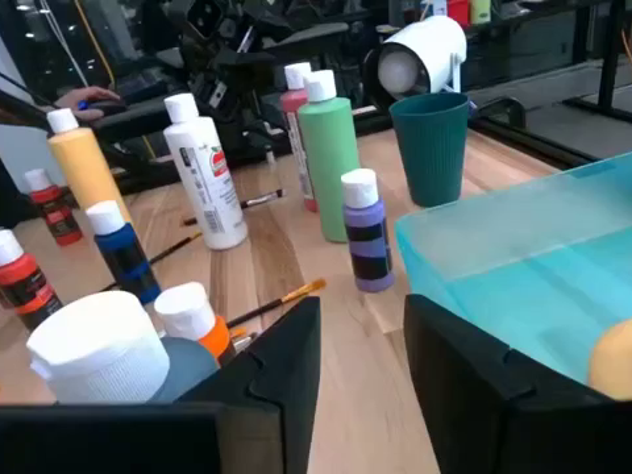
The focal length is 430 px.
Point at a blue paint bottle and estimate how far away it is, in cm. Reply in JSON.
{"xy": [116, 238], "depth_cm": 37.0}
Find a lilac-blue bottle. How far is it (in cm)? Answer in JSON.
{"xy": [365, 221], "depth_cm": 32.4}
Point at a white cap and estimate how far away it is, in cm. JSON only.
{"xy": [99, 356], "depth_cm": 9.6}
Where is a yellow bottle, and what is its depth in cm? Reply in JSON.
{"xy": [75, 149], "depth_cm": 48.4}
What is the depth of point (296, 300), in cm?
36.6
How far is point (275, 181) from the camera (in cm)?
62.5
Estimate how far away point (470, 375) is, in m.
0.067
